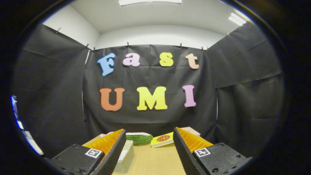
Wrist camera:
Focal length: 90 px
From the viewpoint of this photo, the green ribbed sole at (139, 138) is 26.1 inches away.
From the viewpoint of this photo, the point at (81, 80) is 36.2 inches away.
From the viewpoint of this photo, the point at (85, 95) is 35.9 inches away.
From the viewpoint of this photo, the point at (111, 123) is 35.7 inches away.
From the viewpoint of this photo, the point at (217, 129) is 37.3 inches away.
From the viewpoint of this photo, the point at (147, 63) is 44.6 inches away.
